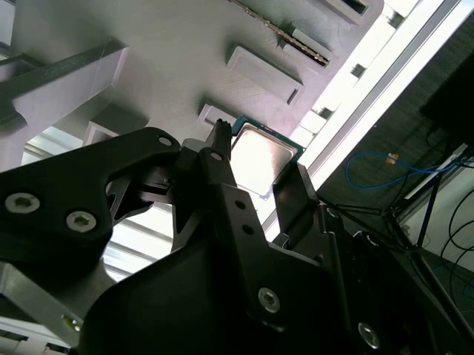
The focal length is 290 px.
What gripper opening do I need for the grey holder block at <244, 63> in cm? 1.7 cm
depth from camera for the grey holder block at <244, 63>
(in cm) 20.8 cm
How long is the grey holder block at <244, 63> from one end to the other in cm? 5.9 cm
